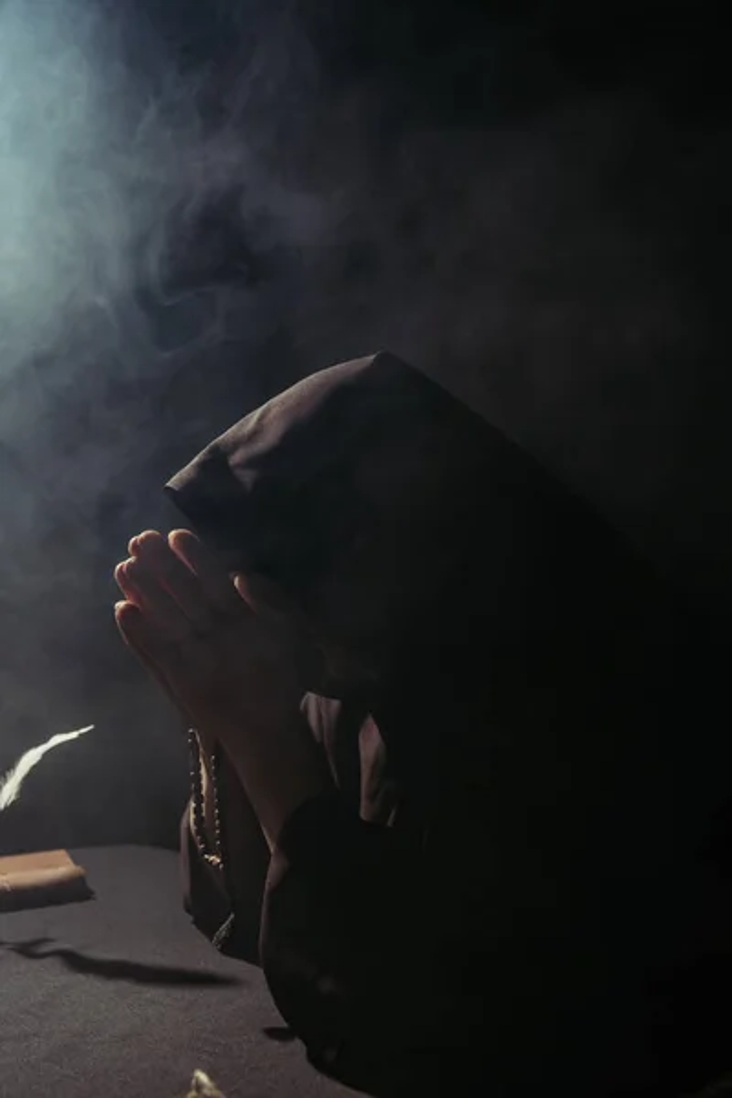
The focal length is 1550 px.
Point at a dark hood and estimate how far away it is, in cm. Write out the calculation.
Location: (421, 522)
Opposite edges: (213, 441), (674, 628)
Apparent size = sqrt((674 - 213)^2 + (628 - 441)^2) = 497 px
Actual size: about 38.7 cm
Depth = focal length * actual size / apparent size = 1550 * 38.7 / 497 = 120.7 cm
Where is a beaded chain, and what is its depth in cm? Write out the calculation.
Location: (218, 826)
Opposite edges: (194, 729), (226, 941)
Apparent size = sqrt((226 - 194)^2 + (941 - 729)^2) = 214 px
Actual size: about 19.1 cm
Depth = focal length * actual size / apparent size = 1550 * 19.1 / 214 = 138.3 cm
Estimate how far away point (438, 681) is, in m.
1.177
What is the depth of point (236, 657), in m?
1.235
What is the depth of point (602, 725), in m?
1.132
